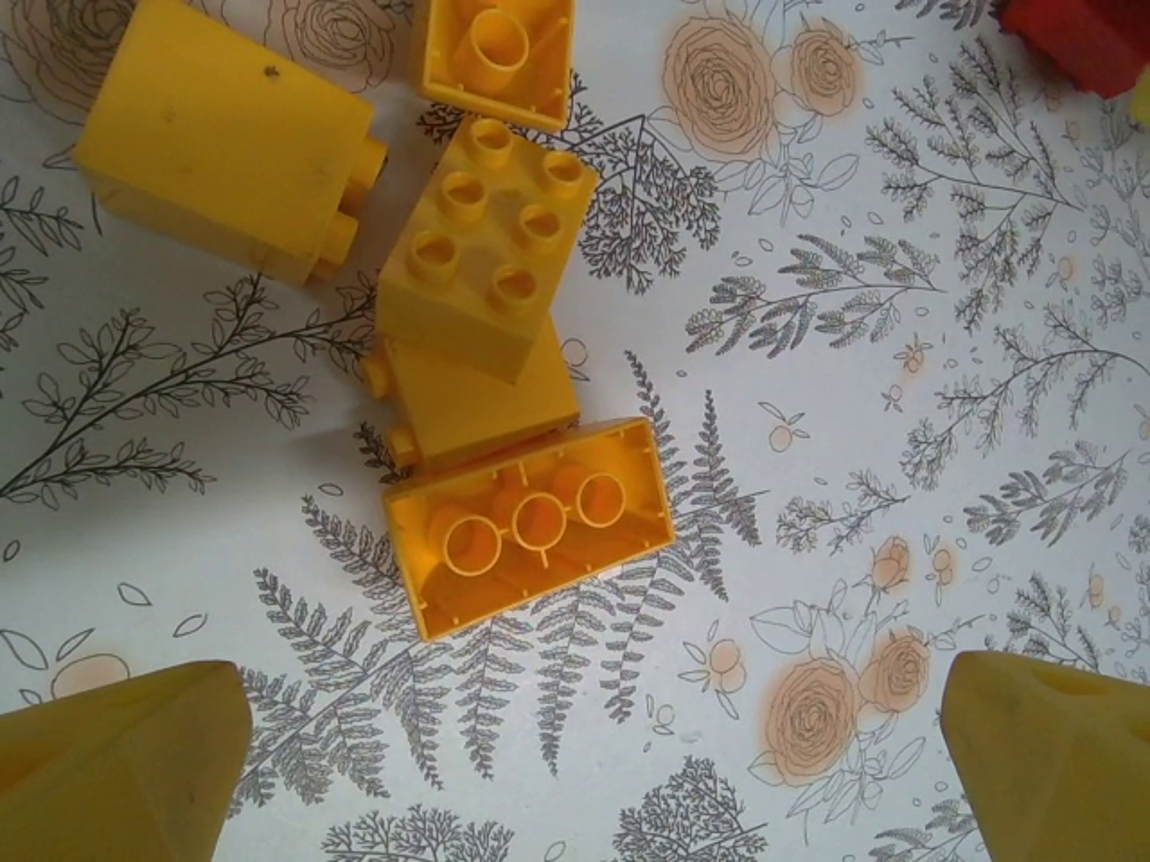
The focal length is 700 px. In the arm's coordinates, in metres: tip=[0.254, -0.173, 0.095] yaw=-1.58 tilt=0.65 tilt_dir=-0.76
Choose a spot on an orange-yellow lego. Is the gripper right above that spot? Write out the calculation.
Orange-yellow lego: pixel (493, 534)
Where the gripper would land: (461, 598)
Error right in the picture ≈ 0.008 m
Error up in the picture ≈ 0.013 m
Picture right, in the arm's axes = (cos(yaw), sin(yaw)) = (cos(-1.58), sin(-1.58)) = (-0.009, -1.000)
Picture up, in the arm's axes = (-sin(yaw), cos(yaw)) = (1.000, -0.009)
Move = error right × picture right + error up × picture up = 0.008 × (-0.009, -1.000) + 0.013 × (1.000, -0.009) = (0.013, -0.008) m
New position = tip + move = (0.254, -0.173) + (0.013, -0.008) = (0.267, -0.181) m
Length of the move = √(0.013² + (-0.008)²) = 0.015 m
Lined up (within 0.02 m)? 0.015 < 0.02, so yes
